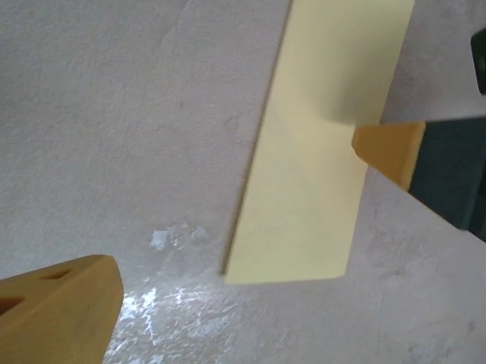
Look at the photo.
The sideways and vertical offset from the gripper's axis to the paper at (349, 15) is 0.03 m right and 0.03 m up.
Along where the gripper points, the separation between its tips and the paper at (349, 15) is 0.17 m.
